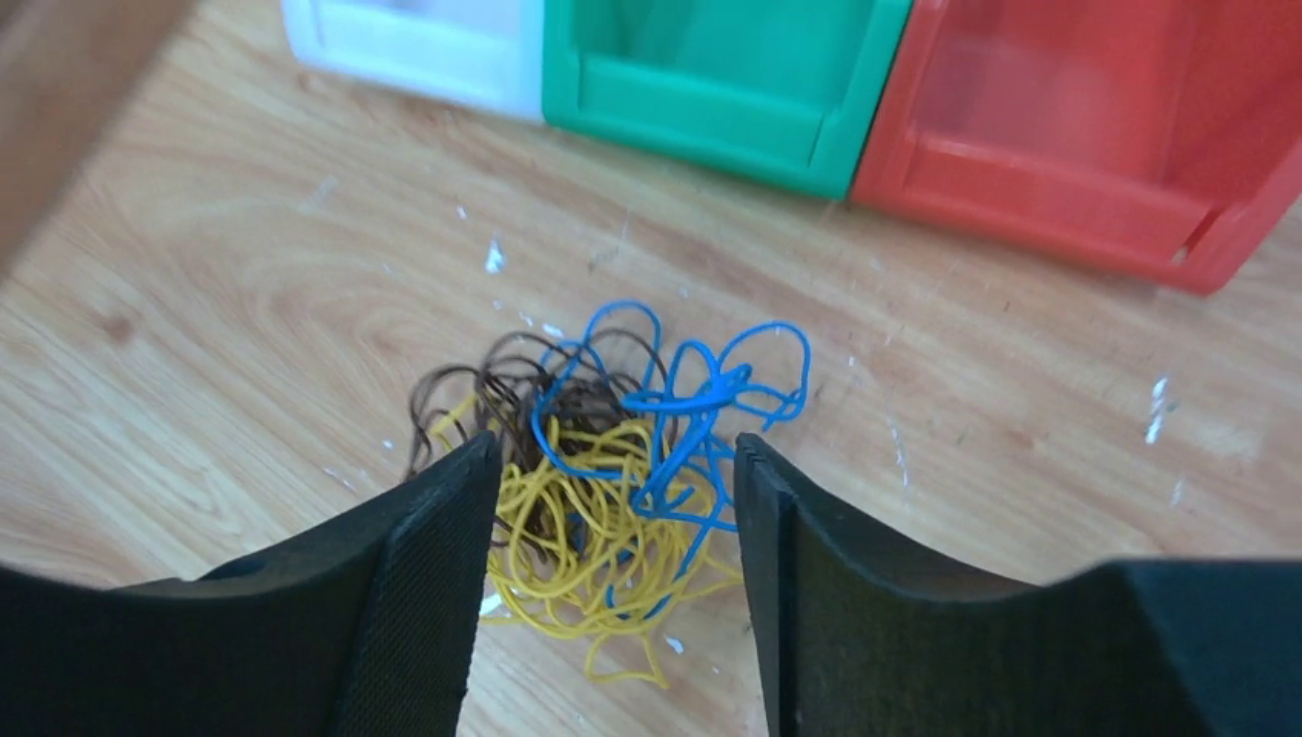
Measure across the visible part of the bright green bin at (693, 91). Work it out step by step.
Real size ~ 12.0 cm
Edges: (544, 99), (877, 99)
Apparent size = 877 - 544 = 333 px
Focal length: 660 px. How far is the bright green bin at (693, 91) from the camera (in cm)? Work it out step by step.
Depth = focal length * real size / apparent size = 660 * 12.0 / 333 = 23.8 cm
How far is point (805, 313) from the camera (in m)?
0.254
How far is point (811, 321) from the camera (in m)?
0.253
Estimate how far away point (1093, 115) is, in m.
0.260
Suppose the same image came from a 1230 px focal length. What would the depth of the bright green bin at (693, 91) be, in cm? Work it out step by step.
Depth = focal length * real size / apparent size = 1230 * 12.0 / 333 = 44.3 cm
